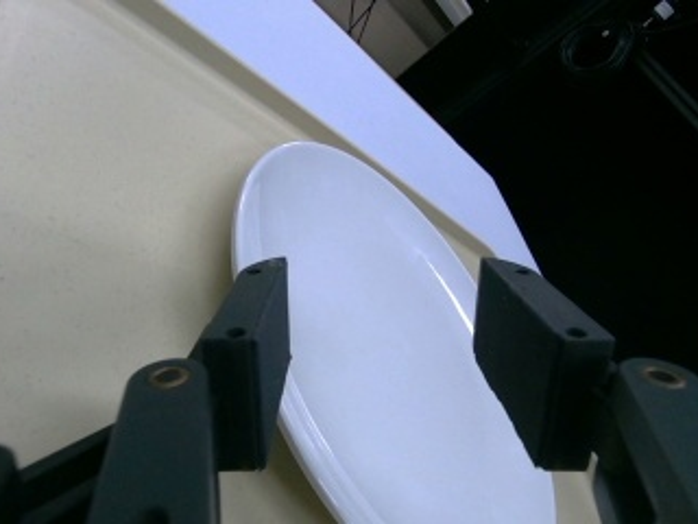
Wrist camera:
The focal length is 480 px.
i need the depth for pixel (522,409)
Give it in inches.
around 3.3 in
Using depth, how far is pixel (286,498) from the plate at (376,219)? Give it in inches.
around 6.4 in
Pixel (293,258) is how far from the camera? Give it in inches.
around 7.6 in
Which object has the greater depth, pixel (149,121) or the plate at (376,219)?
the plate at (376,219)
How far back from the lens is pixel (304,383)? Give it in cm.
around 16.3 cm
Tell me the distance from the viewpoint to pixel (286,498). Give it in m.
around 0.121 m
